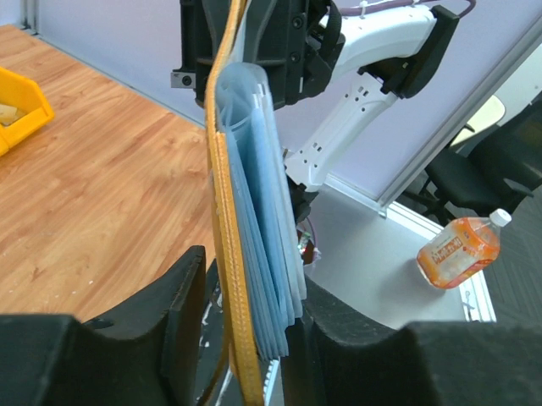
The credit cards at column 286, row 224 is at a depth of 90 millimeters.
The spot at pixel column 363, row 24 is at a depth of 388 millimeters.
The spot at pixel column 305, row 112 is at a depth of 895 millimeters.
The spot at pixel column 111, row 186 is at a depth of 631 millimeters.
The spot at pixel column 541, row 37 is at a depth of 692 millimeters.
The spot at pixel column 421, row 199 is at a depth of 2588 millimeters.
